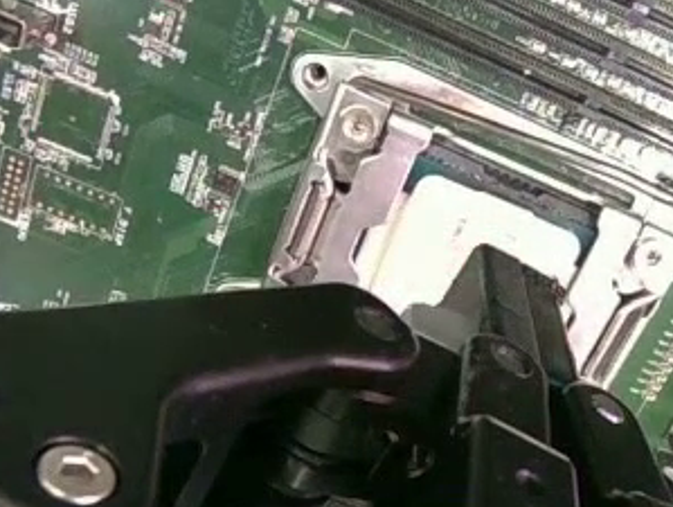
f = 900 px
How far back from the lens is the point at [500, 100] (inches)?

7.5 in

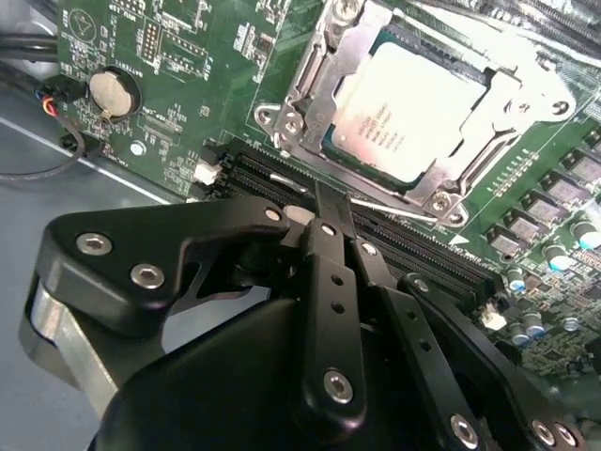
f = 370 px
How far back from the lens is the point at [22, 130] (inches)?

7.4 in

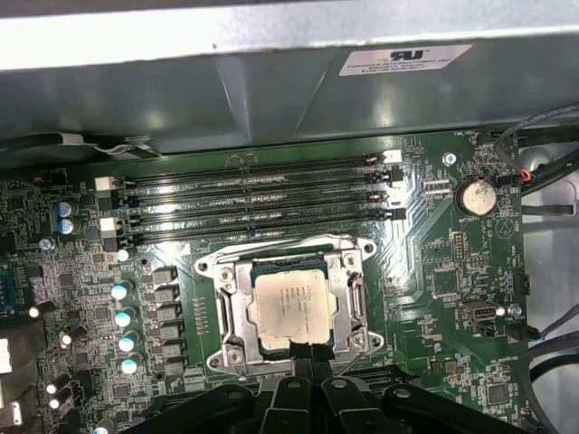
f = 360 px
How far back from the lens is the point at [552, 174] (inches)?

8.8 in

